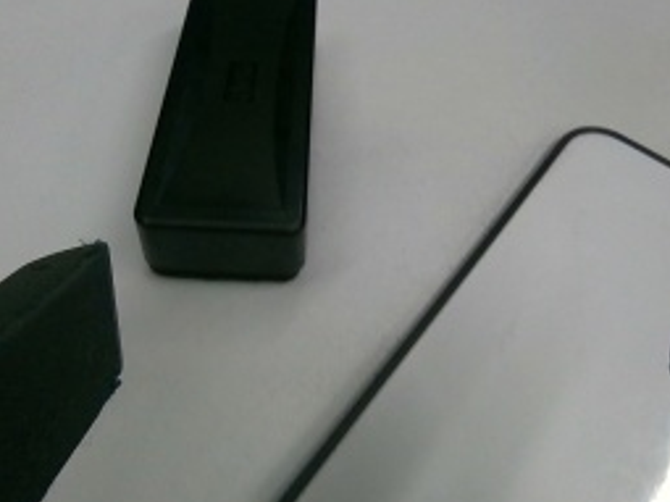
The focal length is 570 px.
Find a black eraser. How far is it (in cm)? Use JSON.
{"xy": [227, 177], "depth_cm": 17.6}
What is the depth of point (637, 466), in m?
0.161
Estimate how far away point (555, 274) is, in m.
0.194
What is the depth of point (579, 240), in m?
0.203
